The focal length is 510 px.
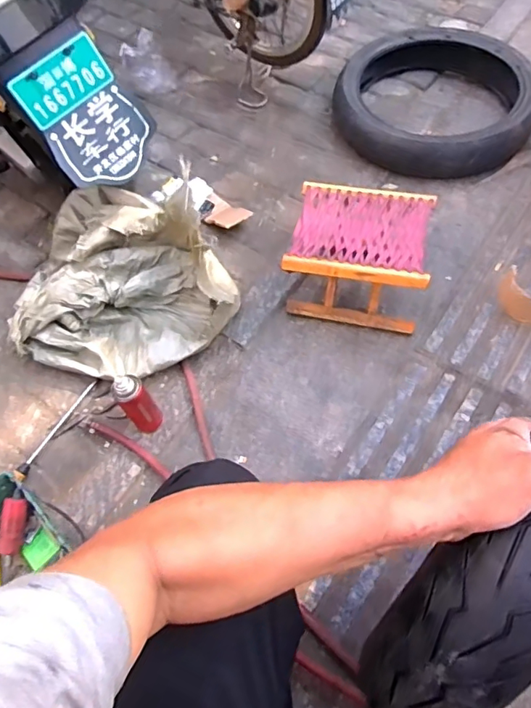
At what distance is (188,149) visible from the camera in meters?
1.542

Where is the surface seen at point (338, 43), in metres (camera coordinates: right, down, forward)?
(0.256, -1.087, 1.775)

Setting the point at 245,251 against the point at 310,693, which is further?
the point at 245,251

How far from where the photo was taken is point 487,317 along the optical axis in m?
1.148

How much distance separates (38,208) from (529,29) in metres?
1.735

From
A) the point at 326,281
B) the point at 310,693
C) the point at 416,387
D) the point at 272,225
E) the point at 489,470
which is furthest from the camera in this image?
the point at 272,225

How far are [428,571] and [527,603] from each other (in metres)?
0.081

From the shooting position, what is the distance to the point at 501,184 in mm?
1363

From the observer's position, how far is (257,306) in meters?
1.210

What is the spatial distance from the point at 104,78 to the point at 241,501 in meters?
0.960

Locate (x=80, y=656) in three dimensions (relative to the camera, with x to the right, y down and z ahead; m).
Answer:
(-0.101, 0.165, 0.277)

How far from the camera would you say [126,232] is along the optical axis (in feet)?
3.651

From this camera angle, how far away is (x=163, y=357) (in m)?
1.107

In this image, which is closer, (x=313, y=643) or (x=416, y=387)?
(x=313, y=643)

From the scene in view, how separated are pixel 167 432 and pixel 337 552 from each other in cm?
73.7

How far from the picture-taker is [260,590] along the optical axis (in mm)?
388

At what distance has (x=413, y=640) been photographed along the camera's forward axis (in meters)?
0.426

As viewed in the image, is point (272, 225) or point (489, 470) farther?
point (272, 225)

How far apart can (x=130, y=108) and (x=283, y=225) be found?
0.467 meters

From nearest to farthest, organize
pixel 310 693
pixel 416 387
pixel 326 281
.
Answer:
pixel 310 693
pixel 416 387
pixel 326 281

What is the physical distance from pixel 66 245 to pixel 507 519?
1.123 metres

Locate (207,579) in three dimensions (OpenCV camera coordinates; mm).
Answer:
(-42, 165, 371)

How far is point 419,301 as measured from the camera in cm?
118.1
